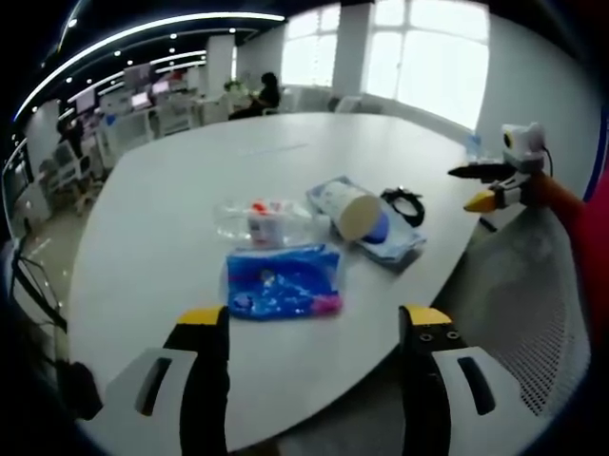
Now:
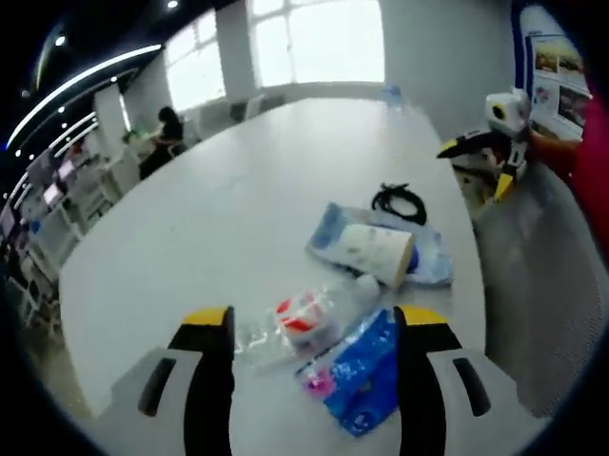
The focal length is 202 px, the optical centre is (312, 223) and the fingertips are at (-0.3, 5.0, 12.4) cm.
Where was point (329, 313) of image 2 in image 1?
[284, 216]
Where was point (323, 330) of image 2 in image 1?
[272, 221]
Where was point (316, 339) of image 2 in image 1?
[266, 228]
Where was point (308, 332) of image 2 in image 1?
[262, 217]
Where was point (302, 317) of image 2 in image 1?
[264, 204]
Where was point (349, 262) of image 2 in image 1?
[322, 204]
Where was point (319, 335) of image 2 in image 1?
[268, 225]
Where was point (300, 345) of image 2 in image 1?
[252, 225]
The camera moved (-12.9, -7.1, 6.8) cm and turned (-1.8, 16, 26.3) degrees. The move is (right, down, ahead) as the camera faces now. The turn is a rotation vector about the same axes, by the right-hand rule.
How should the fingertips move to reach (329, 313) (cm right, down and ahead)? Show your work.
Same point in image 1: (284, 216)
Lens distortion: small
Corrected for the turn = (284, 216) rotated by (1.8, -16, -26.3) degrees = (223, 237)
Disparity in x = 223 - 329 = -106 px
Pixels from centre = 223 - 312 = -89 px
Depth = (focal length * move right - pixels from centre * move ahead) / disparity = (202 * (-12.9) - (-89) * 6.8) / (-106) = (-2605.8 - (-605.2)) / (-106) = -2000.6 / (-106) = 18.9 cm
Right of the camera ~ 1.6 cm
Down from the camera ~ 9.1 cm
From the fingertips = (right, down, depth) - fingertips = (1.6, 9.1, 18.9) - (-0.3, 5.0, 12.4) = (1.9, 4.1, 6.5) cm
Between the fingers? no
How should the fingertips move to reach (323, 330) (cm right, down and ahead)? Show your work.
Same point in image 1: (272, 221)
Lens distortion: small
Corrected for the turn = (272, 221) rotated by (1.8, -16, -26.3) degrees = (213, 248)
Disparity in x = 213 - 323 = -110 px
Pixels from centre = 213 - 312 = -99 px
Depth = (focal length * move right - pixels from centre * move ahead) / disparity = (202 * (-12.9) - (-99) * 6.8) / (-110) = (-2605.8 - (-673.2)) / (-110) = -1932.6 / (-110) = 17.6 cm
Right of the camera ~ 1.0 cm
Down from the camera ~ 10.4 cm
From the fingertips = (right, down, depth) - fingertips = (1.0, 10.4, 17.6) - (-0.3, 5.0, 12.4) = (1.3, 5.4, 5.2) cm
Between the fingers? no
